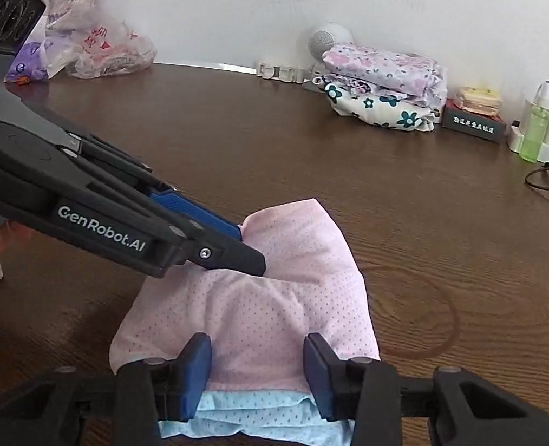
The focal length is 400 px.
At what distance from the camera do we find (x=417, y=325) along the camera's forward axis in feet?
0.700

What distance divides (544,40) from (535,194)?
36.6 centimetres

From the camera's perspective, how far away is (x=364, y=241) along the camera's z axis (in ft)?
0.931

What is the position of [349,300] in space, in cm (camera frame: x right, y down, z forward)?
(3.0, 3.0, 15.5)

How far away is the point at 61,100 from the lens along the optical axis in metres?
0.574

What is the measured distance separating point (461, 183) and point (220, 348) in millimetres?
361

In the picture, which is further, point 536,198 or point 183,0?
point 183,0

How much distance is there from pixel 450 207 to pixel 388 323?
0.607ft

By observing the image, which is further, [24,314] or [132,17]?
[132,17]

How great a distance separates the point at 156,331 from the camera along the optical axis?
0.485 ft

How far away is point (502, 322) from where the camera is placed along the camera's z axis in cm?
21.9

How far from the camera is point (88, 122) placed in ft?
1.545

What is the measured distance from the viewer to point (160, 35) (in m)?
0.867

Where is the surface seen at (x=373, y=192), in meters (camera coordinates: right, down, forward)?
(0.089, -0.028, 0.355)

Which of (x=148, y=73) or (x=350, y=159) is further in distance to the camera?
(x=148, y=73)

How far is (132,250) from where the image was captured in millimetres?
136

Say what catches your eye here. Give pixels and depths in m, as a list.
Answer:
- folded pink garment [259,293]: 0.145 m

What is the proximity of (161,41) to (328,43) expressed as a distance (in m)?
0.435
